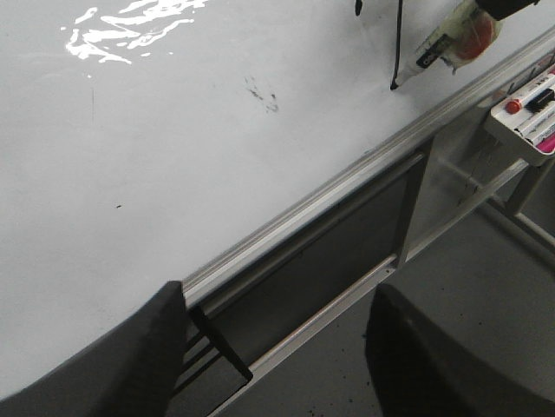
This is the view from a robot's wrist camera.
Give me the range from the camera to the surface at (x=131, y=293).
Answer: approximately 10.9 in
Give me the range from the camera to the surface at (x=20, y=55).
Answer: approximately 8.5 in
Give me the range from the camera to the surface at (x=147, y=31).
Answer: approximately 9.5 in
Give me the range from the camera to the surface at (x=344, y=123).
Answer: approximately 12.4 in
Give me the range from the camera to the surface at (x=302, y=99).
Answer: approximately 11.6 in
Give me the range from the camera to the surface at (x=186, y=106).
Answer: approximately 10.3 in
